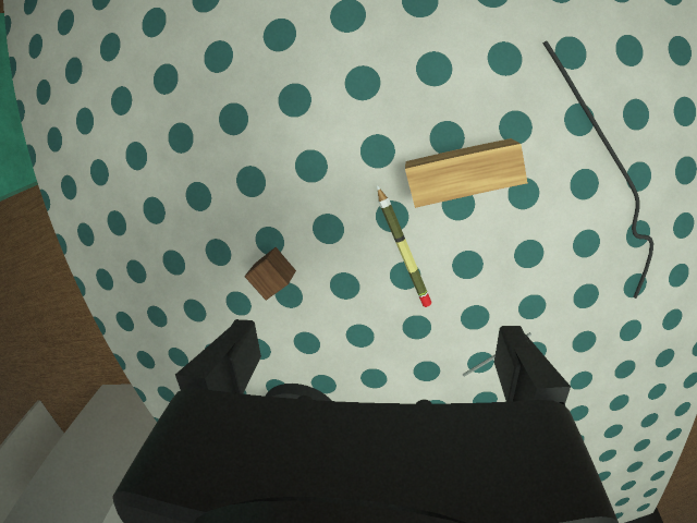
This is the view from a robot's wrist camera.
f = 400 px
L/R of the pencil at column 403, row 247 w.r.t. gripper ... right
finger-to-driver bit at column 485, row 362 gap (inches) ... 10.0
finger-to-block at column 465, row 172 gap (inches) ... 6.5
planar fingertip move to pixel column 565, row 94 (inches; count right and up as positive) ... (5.5, 4.2)
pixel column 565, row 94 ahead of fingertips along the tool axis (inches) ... 7.0
